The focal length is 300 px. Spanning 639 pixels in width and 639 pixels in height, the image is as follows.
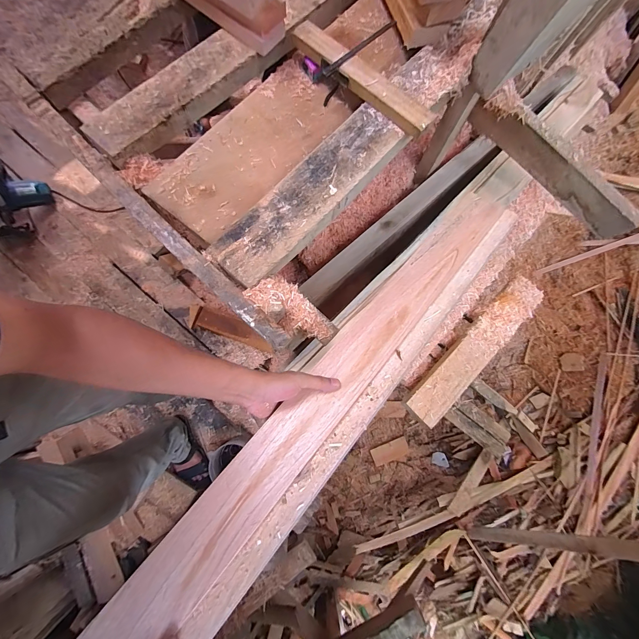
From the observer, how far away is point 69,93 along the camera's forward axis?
659mm

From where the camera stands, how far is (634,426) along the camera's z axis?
150.7cm

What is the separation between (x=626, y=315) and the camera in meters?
1.659

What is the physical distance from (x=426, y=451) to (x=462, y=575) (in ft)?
2.269

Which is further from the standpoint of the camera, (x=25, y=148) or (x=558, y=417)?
(x=558, y=417)

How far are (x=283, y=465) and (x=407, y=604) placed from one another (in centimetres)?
161.8

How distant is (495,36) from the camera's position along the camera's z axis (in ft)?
1.894

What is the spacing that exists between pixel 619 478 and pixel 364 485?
130.4cm

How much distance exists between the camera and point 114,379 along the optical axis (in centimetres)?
32.4

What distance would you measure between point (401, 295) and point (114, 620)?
0.558 metres

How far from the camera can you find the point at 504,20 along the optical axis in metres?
0.549

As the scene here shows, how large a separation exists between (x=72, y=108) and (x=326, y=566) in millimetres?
2320

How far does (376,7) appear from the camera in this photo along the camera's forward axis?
784 mm

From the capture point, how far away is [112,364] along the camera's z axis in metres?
0.323

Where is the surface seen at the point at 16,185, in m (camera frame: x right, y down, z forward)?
(-1.157, -0.513, 1.137)

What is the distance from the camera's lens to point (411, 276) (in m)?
0.535

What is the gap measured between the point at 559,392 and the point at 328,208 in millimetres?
1734

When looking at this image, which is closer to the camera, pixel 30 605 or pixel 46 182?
pixel 30 605

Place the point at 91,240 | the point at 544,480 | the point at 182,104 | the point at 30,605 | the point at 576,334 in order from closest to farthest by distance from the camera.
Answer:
the point at 182,104
the point at 30,605
the point at 91,240
the point at 544,480
the point at 576,334

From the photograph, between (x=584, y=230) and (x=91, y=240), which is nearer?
(x=91, y=240)

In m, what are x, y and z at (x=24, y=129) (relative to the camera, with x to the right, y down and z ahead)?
(-1.264, -0.815, 1.275)

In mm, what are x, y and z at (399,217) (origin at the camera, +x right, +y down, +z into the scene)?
(247, -314, 915)

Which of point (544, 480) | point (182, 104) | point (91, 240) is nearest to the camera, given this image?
point (182, 104)
